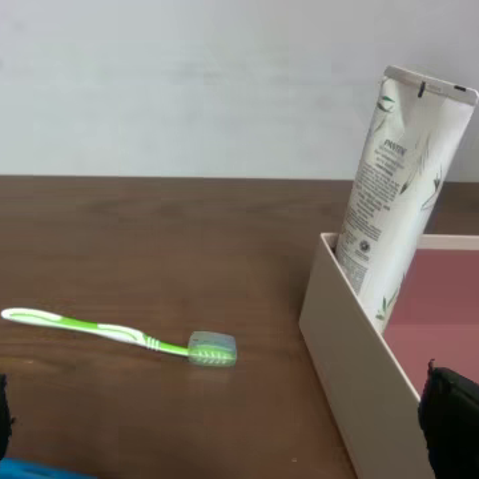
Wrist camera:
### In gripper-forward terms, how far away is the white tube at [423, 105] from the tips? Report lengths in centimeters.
17.7cm more.

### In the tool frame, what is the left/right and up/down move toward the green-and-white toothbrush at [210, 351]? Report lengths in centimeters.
Move 0.4cm to the right and 14.2cm down.

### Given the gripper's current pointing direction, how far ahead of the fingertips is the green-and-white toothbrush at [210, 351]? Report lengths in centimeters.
Around 17.9cm forward.

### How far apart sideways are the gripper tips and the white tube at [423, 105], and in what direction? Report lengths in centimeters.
Roughly 12.1cm to the right.

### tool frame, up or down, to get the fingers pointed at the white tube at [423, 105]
It's up.

